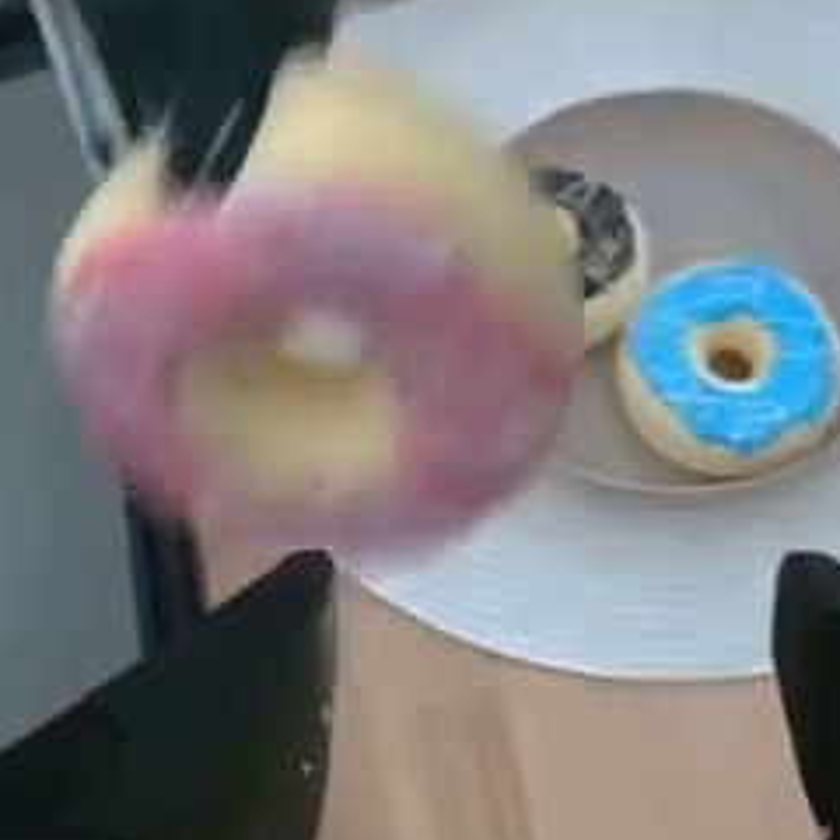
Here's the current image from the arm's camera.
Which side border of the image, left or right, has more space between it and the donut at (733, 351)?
left

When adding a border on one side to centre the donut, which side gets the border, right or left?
right

